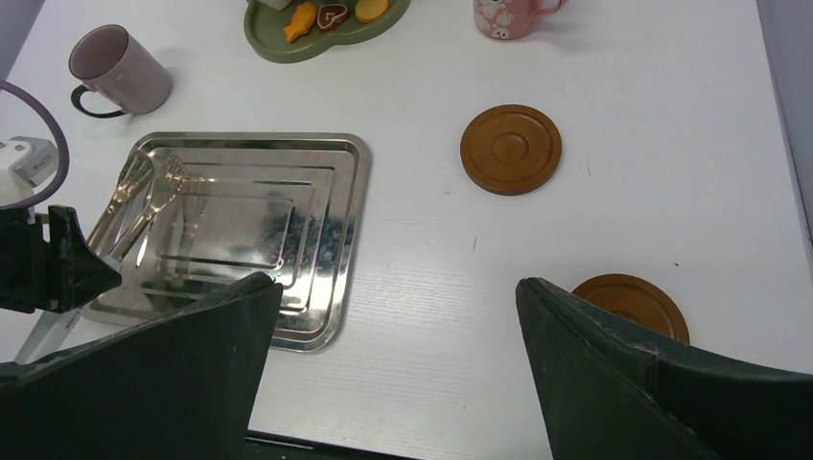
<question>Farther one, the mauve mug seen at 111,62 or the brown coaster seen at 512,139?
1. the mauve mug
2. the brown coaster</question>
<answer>1. the mauve mug</answer>
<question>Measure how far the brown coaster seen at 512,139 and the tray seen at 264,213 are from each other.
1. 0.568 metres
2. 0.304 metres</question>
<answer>2. 0.304 metres</answer>
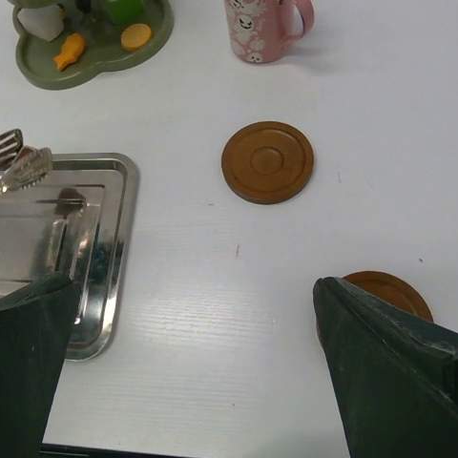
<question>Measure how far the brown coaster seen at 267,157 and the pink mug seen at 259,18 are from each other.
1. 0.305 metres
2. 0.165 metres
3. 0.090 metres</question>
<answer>2. 0.165 metres</answer>
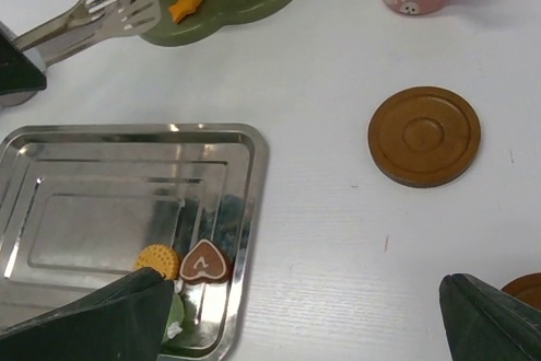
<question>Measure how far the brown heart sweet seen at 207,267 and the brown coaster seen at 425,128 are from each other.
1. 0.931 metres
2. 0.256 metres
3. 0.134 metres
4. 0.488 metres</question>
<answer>2. 0.256 metres</answer>
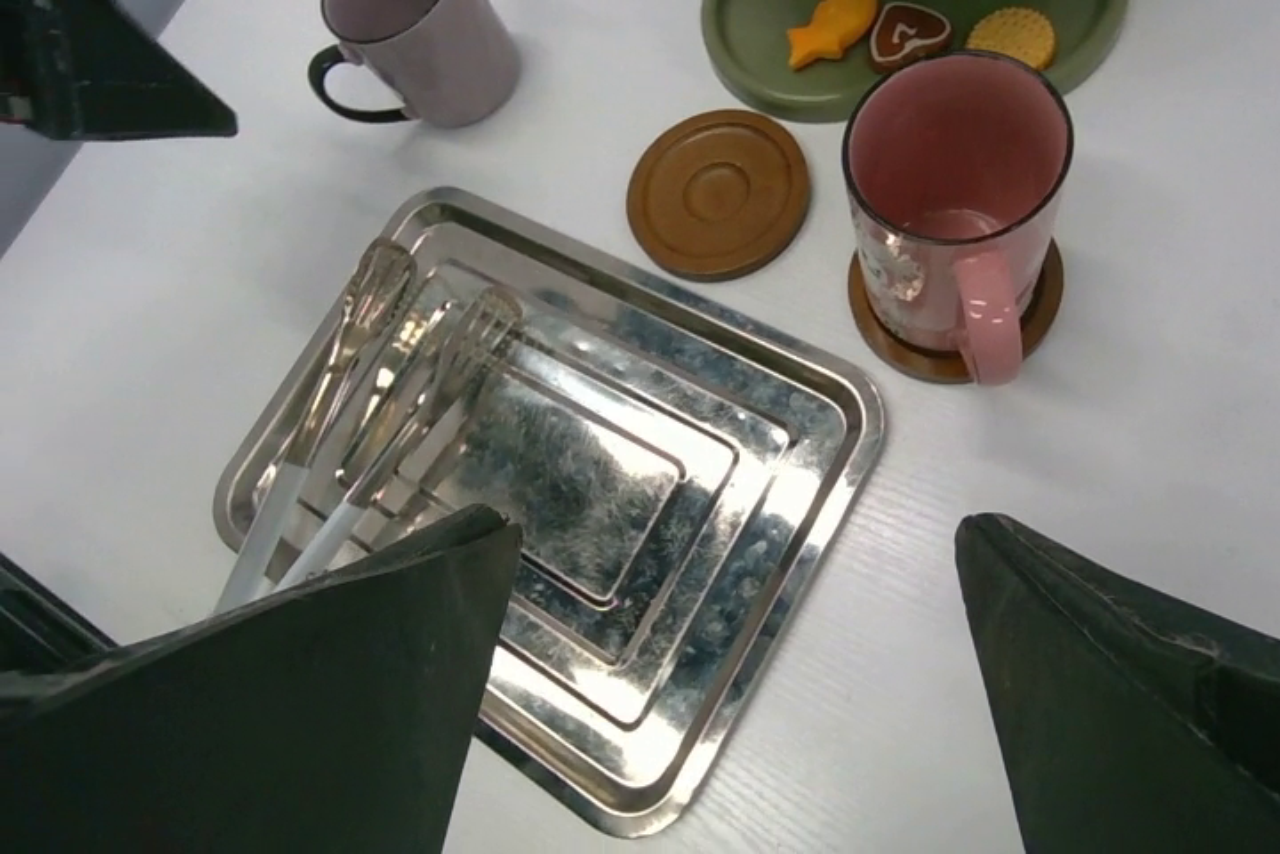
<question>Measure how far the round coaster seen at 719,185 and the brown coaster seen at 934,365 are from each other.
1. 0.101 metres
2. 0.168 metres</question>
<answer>2. 0.168 metres</answer>
